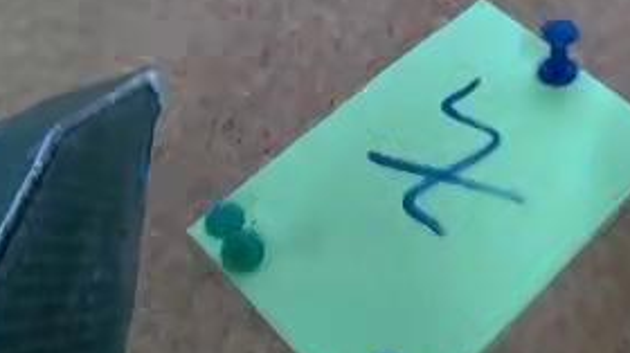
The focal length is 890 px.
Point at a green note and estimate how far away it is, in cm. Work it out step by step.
Pixel: (358, 282)
Opposite edges: (337, 111), (534, 295)
Size in the image = √((534 − 337)² + (295 − 111)²) = 270 px
Actual size ≈ 5.0 cm
Distance = focal length × actual size / size in the image = 890 × 5.0 / 270 = 16.5 cm
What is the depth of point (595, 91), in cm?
17.3
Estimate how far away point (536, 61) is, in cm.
17.8
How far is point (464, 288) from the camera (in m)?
0.150
